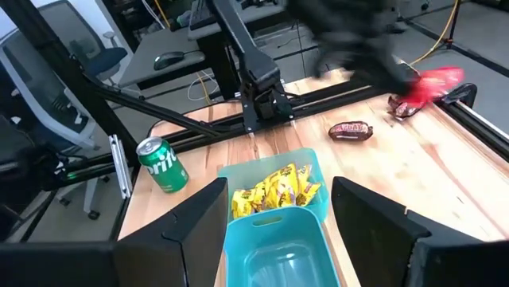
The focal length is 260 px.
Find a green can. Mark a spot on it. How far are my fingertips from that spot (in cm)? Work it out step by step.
Where the fingertips would meet: at (284, 187), depth ≈ 10.9 cm
Green can: at (160, 160), depth ≈ 50.8 cm
Ahead = object depth − fingertip depth = 50.8 − 10.9 = 39.9 cm
Right of the fingertips ≈ -20.6 cm
Down from the fingertips ≈ 1.6 cm
Distance = √(ahead² + right² + down²) = √(39.9² + (-20.6)² + 1.6²) = 44.9 cm
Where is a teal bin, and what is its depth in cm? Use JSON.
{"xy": [276, 248], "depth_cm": 41.4}
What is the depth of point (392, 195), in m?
0.44
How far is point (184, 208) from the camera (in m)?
0.07
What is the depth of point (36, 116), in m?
1.39
